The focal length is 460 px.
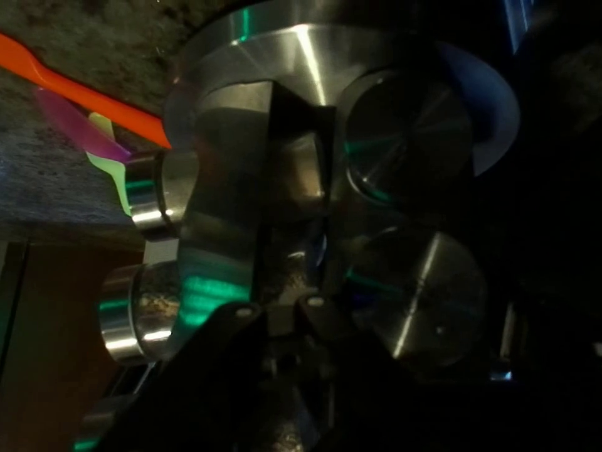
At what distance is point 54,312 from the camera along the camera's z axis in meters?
0.555

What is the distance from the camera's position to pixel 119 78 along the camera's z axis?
0.252 m

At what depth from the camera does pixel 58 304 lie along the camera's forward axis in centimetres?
55.7

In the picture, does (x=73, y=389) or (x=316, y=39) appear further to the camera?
(x=73, y=389)

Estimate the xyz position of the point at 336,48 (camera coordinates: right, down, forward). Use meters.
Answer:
(0.014, -0.071, 0.185)

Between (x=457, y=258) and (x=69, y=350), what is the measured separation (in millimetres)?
538

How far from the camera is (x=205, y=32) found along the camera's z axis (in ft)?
0.653

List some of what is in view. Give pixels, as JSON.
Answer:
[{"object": "round lid", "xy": [419, 295]}]

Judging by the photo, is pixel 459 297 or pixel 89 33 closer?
pixel 459 297

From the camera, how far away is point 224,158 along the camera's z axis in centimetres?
19.0

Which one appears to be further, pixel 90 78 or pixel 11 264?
pixel 11 264

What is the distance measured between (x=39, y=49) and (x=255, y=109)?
12.1 centimetres

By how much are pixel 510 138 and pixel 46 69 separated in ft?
0.804

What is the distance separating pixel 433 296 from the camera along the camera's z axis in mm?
137

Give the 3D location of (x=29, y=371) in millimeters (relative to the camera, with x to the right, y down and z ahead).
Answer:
(-308, 165, 538)

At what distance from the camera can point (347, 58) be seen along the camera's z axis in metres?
0.188

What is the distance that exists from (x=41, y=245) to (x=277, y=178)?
0.483m

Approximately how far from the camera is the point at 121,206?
1.447 ft
